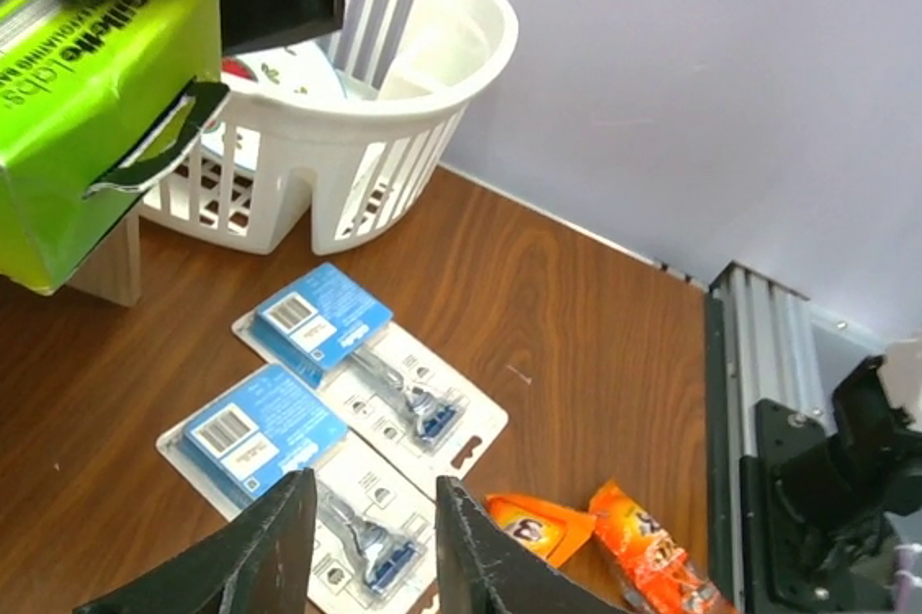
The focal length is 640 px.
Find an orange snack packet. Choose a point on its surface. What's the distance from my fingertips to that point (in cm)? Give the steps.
Where the fingertips would meet: at (374, 489), depth ≈ 14.8 cm
Orange snack packet: at (654, 565), depth ≈ 42.2 cm
Forward = object depth − fingertip depth = 42.2 − 14.8 = 27.4 cm
Right of the fingertips ≈ 17.1 cm
Down from the fingertips ≈ 9.7 cm
Straight-line distance = √(forward² + right² + down²) = √(27.4² + 17.1² + 9.7²) = 33.7 cm
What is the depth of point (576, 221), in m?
0.73
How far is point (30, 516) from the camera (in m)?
0.35
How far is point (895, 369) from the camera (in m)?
0.42
